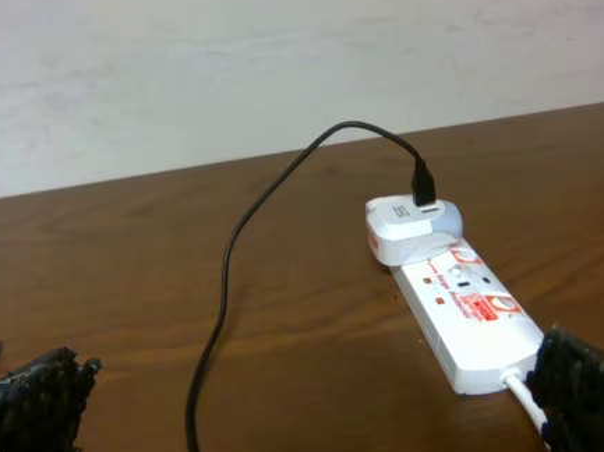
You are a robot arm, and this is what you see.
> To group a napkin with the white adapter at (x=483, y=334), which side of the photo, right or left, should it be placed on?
Right.
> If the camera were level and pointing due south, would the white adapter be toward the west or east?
West.
